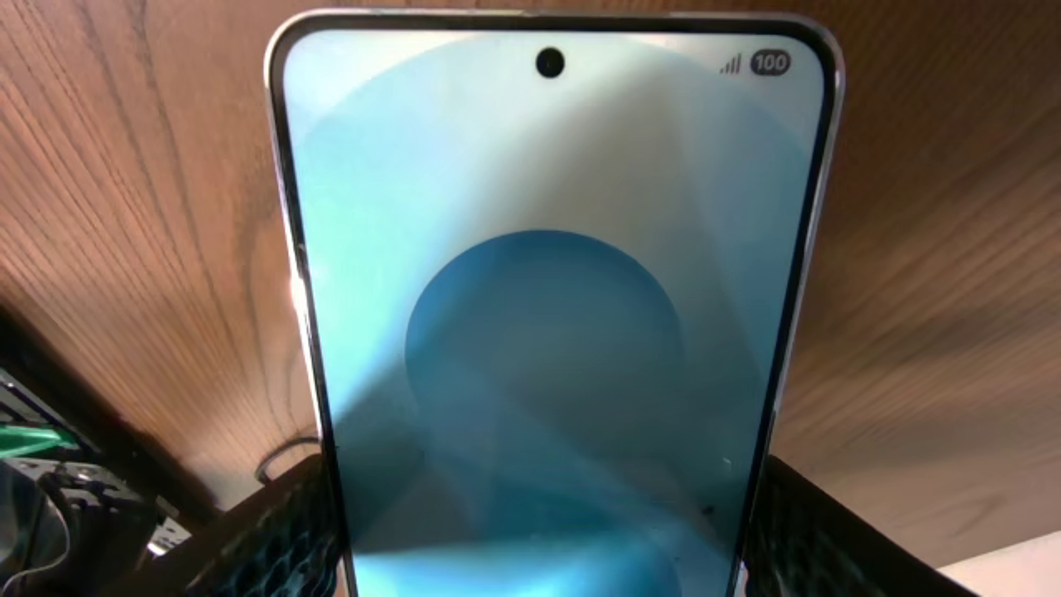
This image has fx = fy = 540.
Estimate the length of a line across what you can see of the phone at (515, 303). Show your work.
Actual size ≈ 7.4 cm
Edges: (295, 303), (798, 303)
Apparent size = 798 - 295 = 503 px
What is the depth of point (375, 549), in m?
0.095
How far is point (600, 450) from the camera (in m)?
0.087
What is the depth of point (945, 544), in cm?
49.3
